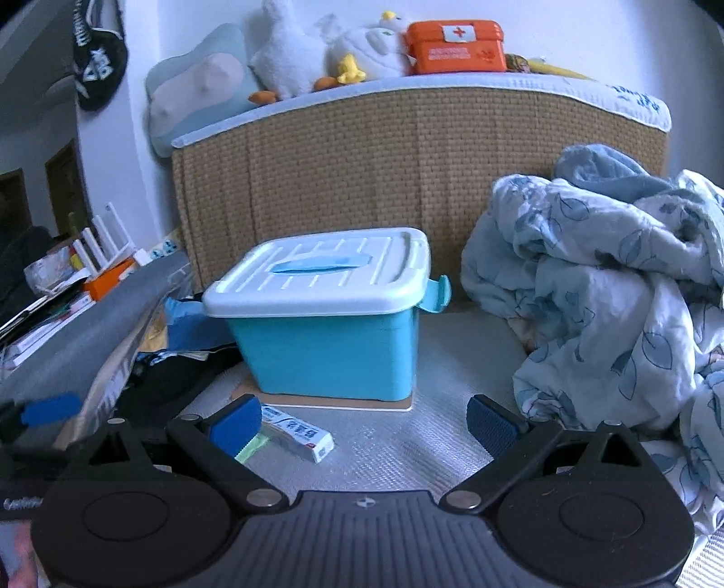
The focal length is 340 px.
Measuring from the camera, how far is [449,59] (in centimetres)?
49.1

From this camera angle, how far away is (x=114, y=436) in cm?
7.1

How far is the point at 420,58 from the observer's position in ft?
1.643

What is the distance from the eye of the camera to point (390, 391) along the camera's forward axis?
392 mm

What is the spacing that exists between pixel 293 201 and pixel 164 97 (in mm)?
448

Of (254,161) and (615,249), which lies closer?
(615,249)

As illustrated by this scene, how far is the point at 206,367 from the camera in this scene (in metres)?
0.495

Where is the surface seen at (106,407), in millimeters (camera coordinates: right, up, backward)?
(-391, -131, -392)

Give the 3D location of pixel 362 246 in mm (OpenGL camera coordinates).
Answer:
(0, 97, -429)

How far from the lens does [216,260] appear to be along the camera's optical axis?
2.252 ft

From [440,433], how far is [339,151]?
506mm

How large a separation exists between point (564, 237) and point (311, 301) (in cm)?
27.4

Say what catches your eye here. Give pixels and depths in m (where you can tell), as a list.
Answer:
- orange first-aid box (455, 45): 0.471 m
- green packet (251, 448)
- crumpled blue-and-white quilt (611, 317): 0.255 m
- blue storage box (331, 348): 0.368 m
- white toothpaste box (297, 432): 0.344 m

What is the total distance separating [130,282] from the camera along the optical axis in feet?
1.746

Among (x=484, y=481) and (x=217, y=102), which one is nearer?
(x=484, y=481)

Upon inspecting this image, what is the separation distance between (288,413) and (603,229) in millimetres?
417

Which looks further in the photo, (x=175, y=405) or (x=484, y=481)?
(x=175, y=405)

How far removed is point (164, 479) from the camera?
0.183 feet
